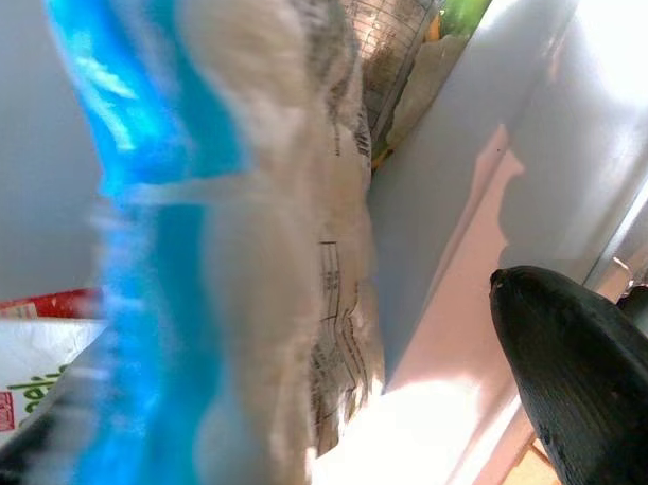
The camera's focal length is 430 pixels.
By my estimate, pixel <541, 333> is 0.081 m from the camera.
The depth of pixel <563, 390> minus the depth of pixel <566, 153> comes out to -0.023 m.
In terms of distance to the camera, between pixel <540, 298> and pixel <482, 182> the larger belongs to pixel <482, 182>.
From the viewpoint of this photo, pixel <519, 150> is 0.107 m away.
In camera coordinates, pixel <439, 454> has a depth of 0.115 m.
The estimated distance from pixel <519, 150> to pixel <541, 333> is 0.049 m.
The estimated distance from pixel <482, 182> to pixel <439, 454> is 0.073 m.
